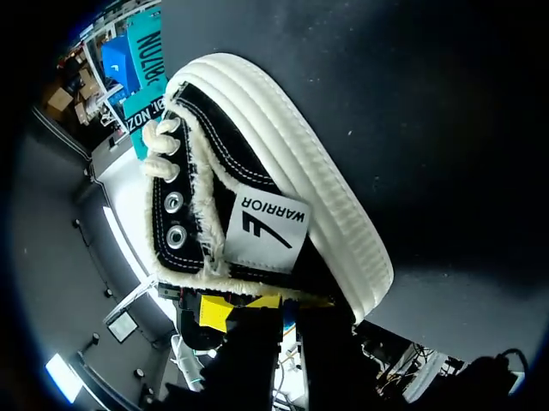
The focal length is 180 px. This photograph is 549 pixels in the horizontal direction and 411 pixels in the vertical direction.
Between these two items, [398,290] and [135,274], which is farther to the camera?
[135,274]

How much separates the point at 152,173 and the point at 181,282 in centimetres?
6.2

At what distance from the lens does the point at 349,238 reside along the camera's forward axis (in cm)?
9.2

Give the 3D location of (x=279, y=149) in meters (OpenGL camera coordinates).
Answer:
(-0.003, 0.033, -0.083)

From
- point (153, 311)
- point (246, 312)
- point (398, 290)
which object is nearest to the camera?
point (246, 312)

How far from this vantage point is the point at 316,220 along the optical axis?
88 millimetres

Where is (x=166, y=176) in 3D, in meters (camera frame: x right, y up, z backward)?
(-0.065, 0.023, -0.081)

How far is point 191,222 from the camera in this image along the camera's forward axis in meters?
0.080

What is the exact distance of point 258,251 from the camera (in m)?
0.083

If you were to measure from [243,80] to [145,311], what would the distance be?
3.673 meters

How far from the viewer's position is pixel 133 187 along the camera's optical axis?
2.567 metres

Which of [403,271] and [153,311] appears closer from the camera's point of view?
[403,271]

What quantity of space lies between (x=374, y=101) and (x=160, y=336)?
4.002m

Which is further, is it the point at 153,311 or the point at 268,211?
the point at 153,311

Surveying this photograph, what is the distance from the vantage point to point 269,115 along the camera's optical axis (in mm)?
81

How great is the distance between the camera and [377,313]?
0.145m

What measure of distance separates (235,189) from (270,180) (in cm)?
1.7

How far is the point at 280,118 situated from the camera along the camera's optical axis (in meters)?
0.083

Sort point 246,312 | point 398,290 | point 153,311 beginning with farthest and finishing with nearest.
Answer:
point 153,311
point 398,290
point 246,312

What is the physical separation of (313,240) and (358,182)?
0.037 metres

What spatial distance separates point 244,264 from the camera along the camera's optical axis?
3.29 inches

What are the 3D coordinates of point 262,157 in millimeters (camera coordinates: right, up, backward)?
(-11, 29, -82)

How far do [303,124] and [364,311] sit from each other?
0.375 ft
